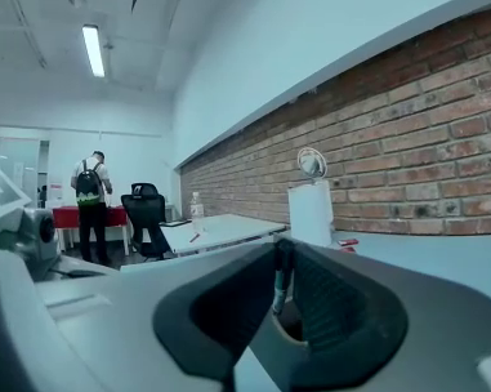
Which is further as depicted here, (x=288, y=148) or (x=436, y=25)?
(x=288, y=148)

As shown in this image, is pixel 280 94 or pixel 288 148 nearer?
pixel 280 94

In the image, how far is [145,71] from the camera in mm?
2875

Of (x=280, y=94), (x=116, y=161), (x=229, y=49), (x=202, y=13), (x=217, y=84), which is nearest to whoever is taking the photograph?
(x=280, y=94)

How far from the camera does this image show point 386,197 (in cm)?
57.1

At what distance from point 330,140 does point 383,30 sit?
18.69 inches

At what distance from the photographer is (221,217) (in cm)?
158.6

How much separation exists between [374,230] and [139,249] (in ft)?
6.930

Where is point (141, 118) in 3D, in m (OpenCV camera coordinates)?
(-2.071, -1.399, 3.450)

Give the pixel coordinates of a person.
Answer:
(92, 197)

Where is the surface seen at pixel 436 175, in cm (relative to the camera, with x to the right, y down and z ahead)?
(55.9, -3.0, 41.1)

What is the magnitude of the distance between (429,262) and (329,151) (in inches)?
22.46

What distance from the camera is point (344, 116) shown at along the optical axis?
26.37 inches

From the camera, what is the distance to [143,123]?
3.476 m

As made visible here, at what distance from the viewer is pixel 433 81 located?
0.349 m

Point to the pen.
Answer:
[281,279]

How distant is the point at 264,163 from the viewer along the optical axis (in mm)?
1217

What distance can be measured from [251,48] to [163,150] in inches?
122.42

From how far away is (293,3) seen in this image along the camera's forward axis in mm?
644
